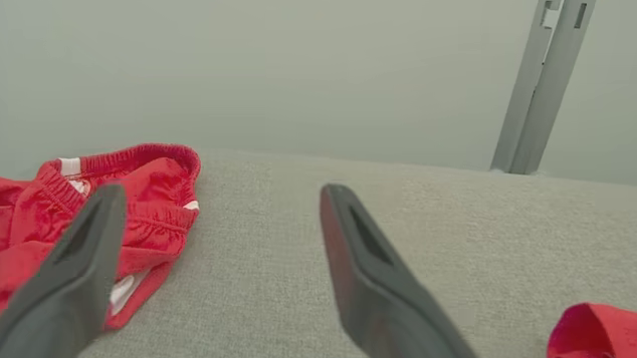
Prompt: Looking at this photo, what's the depth of pixel (396, 133)?
Response: ~33.1 in

Prompt: Which lies at the greater depth: pixel (389, 5) or pixel (159, 240)?
Response: Pixel (389, 5)

Prompt: Need to know how much deeper pixel (484, 30) is than pixel (250, 260).
Response: ~16.8 in

Prompt: Along the viewing direction, how far away is pixel (45, 139)?
Response: ~31.7 in

Prompt: depth from camera for pixel (350, 68)
Response: ~30.9 in

